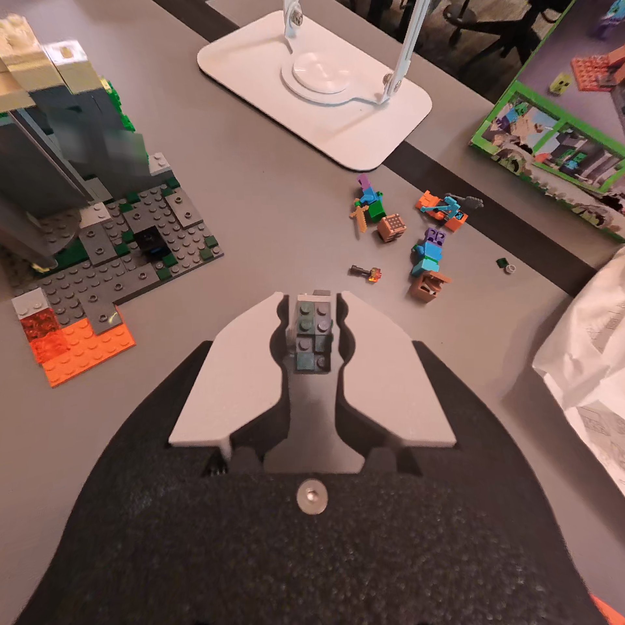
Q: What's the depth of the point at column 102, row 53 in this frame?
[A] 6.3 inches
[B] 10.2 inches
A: B
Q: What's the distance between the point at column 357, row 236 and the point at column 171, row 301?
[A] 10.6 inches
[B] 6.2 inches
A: B
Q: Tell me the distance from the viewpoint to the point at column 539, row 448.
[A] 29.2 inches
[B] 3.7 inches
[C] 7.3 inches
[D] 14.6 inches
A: C
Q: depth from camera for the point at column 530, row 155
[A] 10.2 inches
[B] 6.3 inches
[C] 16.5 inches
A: A
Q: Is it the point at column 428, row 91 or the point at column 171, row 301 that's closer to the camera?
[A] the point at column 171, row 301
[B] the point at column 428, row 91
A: A
